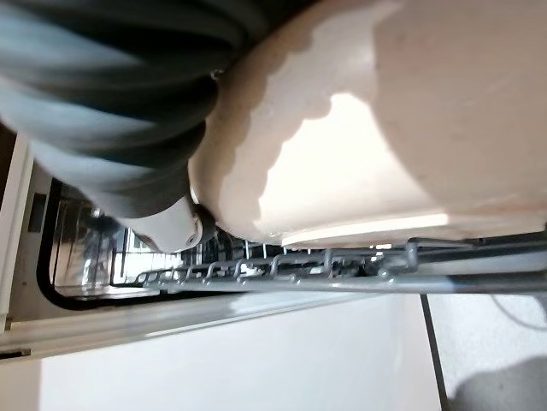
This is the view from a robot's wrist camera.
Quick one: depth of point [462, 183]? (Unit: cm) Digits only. 6.6
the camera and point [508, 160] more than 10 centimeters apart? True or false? False.
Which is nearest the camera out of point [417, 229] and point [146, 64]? point [146, 64]
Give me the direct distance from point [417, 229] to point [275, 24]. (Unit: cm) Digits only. 6.1
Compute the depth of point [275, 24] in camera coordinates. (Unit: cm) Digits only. 6.1
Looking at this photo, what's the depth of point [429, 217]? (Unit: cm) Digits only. 6.8
